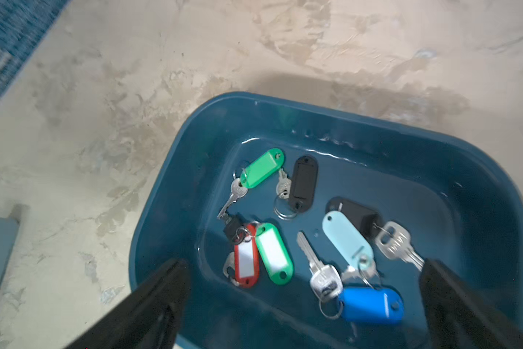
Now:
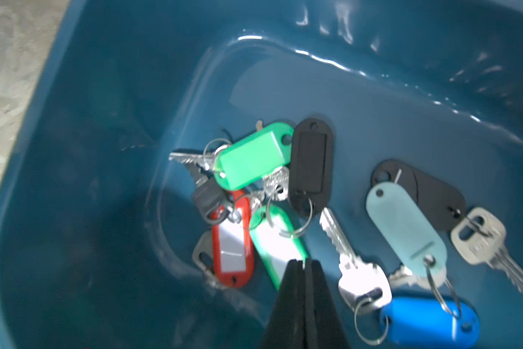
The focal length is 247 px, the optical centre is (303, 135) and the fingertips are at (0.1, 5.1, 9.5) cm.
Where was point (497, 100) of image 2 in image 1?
[391, 159]
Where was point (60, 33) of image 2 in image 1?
[171, 147]
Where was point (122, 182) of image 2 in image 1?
[184, 225]
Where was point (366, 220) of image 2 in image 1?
[323, 236]
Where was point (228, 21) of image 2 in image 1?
[243, 132]
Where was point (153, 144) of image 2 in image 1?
[201, 204]
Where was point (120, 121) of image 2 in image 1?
[187, 190]
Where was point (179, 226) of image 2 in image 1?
[214, 252]
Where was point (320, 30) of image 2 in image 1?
[291, 132]
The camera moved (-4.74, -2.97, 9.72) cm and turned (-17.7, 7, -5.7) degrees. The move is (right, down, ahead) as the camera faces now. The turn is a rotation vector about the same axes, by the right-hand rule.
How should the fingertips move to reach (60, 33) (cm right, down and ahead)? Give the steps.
Match in image 1: (171, 147)
Lens distortion: small
Without the rotation = (171, 147) rotated by (17.7, -7, 5.7) degrees = (125, 50)
Disparity in x = 125 - 60 = 65 px
Pixels from centre = 125 - 303 = -178 px
Depth = (focal length · move right - pixels from centre · move ahead) / disparity = (247 · (-4.74) - (-178) · 9.72) / 65 = (-1170.78 - (-1730.16)) / 65 = 559.38 / 65 = 8.6 cm
Right of the camera ≈ -8.5 cm
Down from the camera ≈ -3.3 cm
Offset = (right, down, depth) - fingertips = (-8.5, -3.3, 8.6) - (0.1, 5.1, 9.5) = (-8.6, -8.4, -0.9) cm
If I closed now, would that point be between the fingertips? no
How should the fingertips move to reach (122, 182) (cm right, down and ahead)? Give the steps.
Match in image 1: (184, 225)
Lens distortion: small, but non-square pixels can throw off triangulation
Depth by eye ≈ 11.7 cm
Right of the camera = (x - centre x) · depth / focal length = (122 - 303) · 11.7 / 247 = -8.6 cm
Down from the camera = (y - centre y) · depth / focal length = (182 - 135) · 11.7 / 247 = 2.2 cm
Offset = (right, down, depth) - fingertips = (-8.6, 2.2, 11.7) - (0.1, 5.1, 9.5) = (-8.7, -2.9, 2.2) cm
If I closed now, would that point be between the fingertips? no
